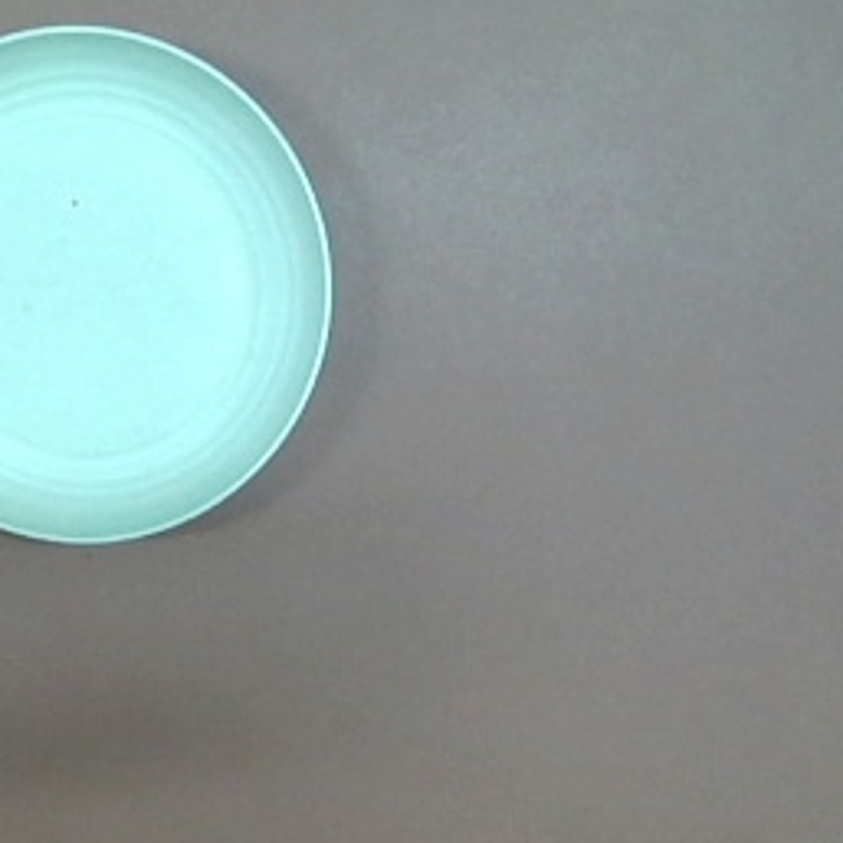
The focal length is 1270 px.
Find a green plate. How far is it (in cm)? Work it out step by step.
Pixel: (83, 280)
Endpoints: (80, 27), (80, 542)
Apparent size = 542 − 27 = 515 px
Physical size ≈ 22.7 cm
Depth = focal length × physical size ÷ apparent size = 1270 × 22.7 ÷ 515 = 56.0 cm
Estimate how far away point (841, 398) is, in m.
0.586
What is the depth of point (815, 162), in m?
0.564
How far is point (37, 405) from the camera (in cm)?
59.3
